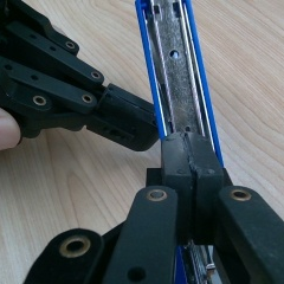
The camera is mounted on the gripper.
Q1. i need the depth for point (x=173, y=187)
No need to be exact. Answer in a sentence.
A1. Its depth is about 8 centimetres.

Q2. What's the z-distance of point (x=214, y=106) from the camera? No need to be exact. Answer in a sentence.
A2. Its depth is about 18 centimetres.

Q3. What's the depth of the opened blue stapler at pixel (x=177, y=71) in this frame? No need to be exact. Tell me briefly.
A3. 10 centimetres or so.

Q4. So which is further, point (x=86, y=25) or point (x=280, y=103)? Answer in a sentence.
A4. That's point (x=86, y=25).

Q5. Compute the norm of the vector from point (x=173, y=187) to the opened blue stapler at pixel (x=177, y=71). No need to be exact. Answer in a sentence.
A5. I get 4 centimetres.

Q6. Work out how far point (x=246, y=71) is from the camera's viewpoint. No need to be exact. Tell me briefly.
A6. Approximately 20 centimetres.

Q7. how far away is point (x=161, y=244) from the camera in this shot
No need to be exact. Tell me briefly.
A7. Roughly 5 centimetres from the viewpoint.

